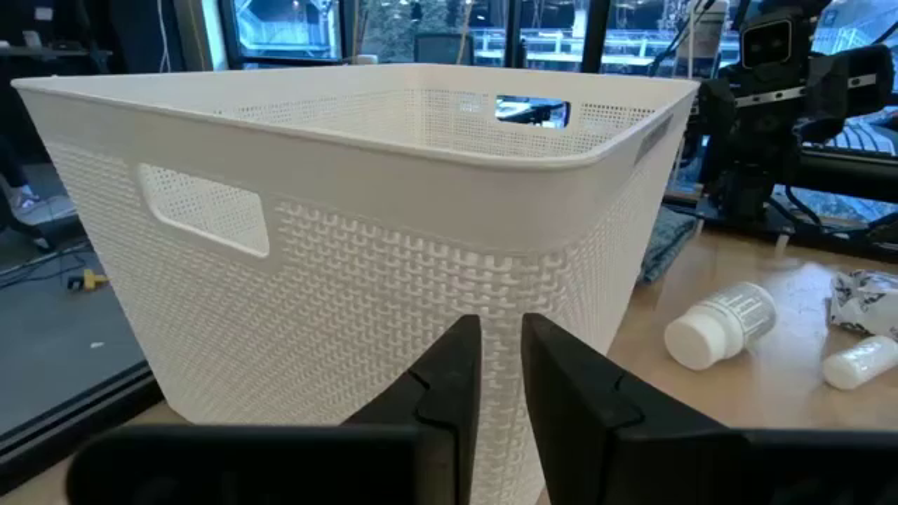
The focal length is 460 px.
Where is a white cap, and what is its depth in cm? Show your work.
Location: (693, 334)
Edge pixels: (672, 356), (720, 324)
Size in pixels = sqrt((720 - 672)^2 + (356 - 324)^2) = 58 px
True size: about 4.7 cm
Distance from the camera = focal length * true size / size in pixels = 460 * 4.7 / 58 = 37.3 cm
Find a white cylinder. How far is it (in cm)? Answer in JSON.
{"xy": [859, 364], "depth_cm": 35.7}
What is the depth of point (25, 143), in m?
2.81
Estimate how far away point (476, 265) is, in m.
0.12
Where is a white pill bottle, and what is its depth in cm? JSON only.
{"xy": [731, 317], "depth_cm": 37.5}
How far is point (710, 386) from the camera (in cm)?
36.3
